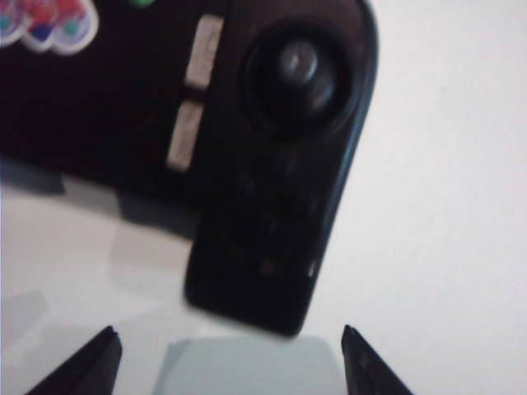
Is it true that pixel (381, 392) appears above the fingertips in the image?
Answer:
No.
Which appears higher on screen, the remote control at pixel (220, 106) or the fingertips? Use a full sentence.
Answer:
The remote control at pixel (220, 106) is higher in the photo.
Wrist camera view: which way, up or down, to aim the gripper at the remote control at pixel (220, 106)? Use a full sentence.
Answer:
In image space, the end effector points at the remote control at pixel (220, 106) after moving up.
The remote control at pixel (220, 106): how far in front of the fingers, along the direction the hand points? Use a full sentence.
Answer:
Only counting the approach direction, the remote control at pixel (220, 106) is forward of the fingertip plane by 0.034 m.
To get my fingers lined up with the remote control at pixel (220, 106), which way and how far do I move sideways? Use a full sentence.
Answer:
For the fingers to line up with the remote control at pixel (220, 106), the hand should shift 0.004 m left.
